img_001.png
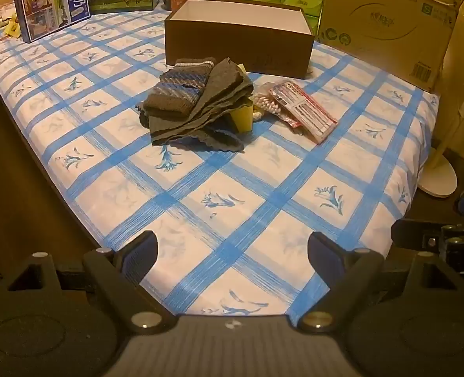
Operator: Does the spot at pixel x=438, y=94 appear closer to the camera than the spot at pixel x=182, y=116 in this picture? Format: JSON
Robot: {"value": false}
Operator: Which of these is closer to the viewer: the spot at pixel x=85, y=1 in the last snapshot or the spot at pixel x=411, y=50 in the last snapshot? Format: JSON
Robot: {"value": "spot at pixel x=411, y=50 in the last snapshot"}
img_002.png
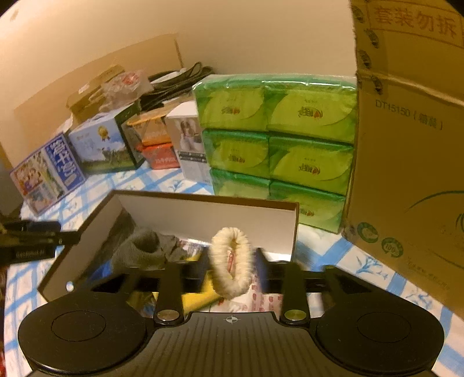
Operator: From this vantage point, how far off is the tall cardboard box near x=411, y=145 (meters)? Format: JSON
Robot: {"value_m": 0.163}
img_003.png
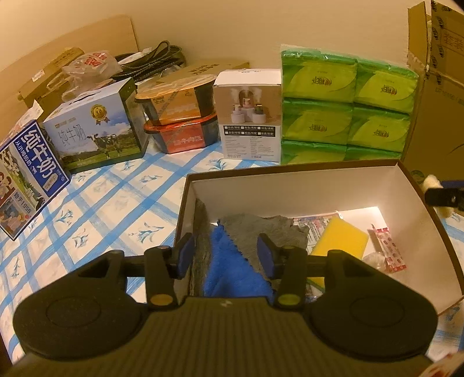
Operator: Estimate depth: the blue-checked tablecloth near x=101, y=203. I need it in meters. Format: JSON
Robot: {"value_m": 0.445}
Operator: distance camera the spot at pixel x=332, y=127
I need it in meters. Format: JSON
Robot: {"value_m": 0.358}
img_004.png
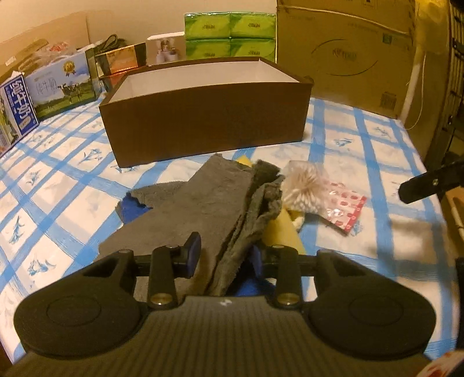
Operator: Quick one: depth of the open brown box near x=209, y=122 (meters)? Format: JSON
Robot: {"value_m": 0.323}
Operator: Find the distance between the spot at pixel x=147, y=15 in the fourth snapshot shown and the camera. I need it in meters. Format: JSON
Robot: {"value_m": 1.006}
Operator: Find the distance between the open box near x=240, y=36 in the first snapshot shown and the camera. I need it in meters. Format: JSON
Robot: {"value_m": 0.582}
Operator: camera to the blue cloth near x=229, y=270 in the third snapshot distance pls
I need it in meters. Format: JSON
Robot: {"value_m": 0.254}
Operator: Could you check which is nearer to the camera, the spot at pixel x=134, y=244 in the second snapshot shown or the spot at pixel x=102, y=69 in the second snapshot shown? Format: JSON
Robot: {"value": "spot at pixel x=134, y=244 in the second snapshot shown"}
